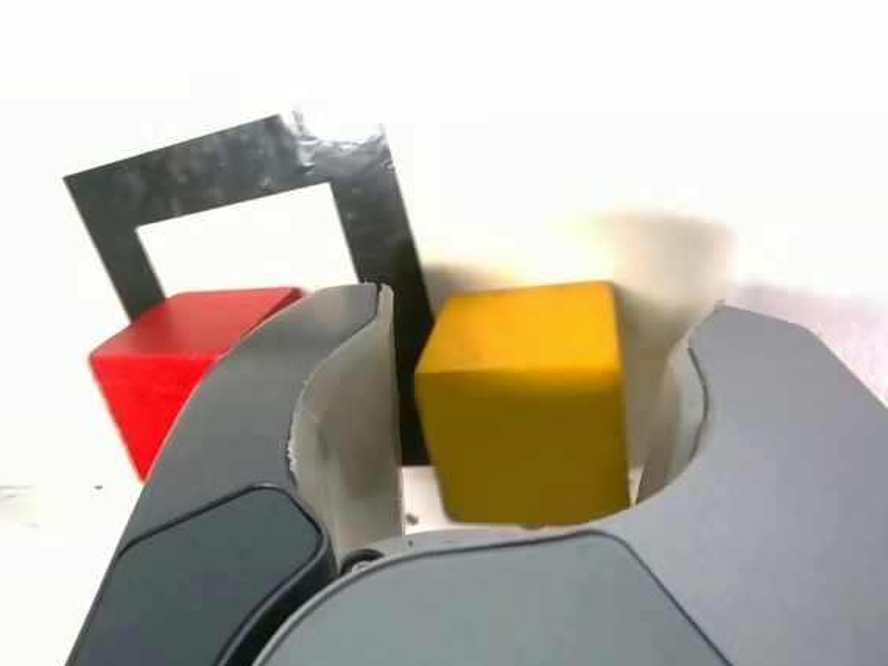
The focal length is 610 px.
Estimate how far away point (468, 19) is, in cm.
12.6
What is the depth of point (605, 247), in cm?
14.0
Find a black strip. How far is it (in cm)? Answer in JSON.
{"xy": [270, 156], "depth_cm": 15.3}
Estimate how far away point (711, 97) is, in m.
0.12
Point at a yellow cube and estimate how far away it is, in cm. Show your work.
Location: (519, 370)
Edges: (421, 417), (621, 399)
Span in the image = sqrt((621 - 421)^2 + (417 - 399)^2) = 201 px
Actual span ≈ 3.9 cm
Distance from the camera = focal length * actual span / span in the image = 610 * 3.9 / 201 = 11.8 cm
